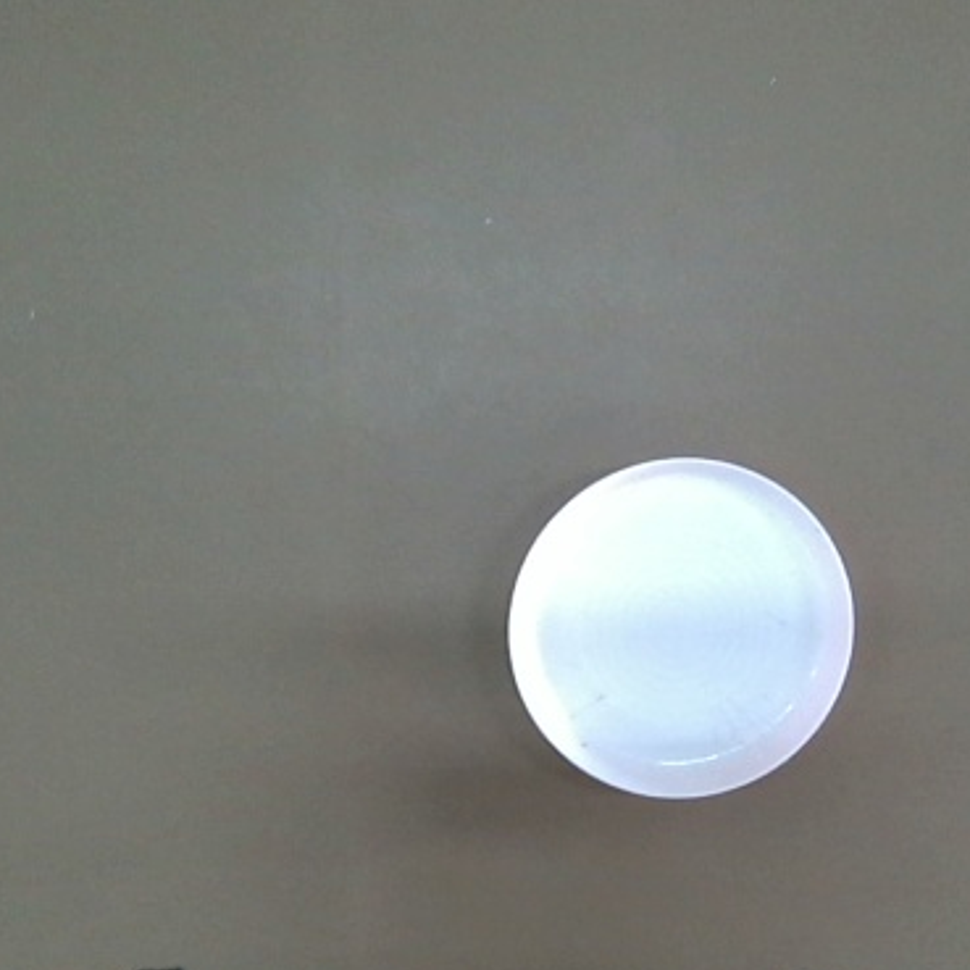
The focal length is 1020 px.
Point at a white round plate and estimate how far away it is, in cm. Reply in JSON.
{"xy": [682, 613], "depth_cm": 55.4}
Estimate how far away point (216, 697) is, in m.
0.562
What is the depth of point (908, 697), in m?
0.572
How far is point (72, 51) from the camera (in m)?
0.504
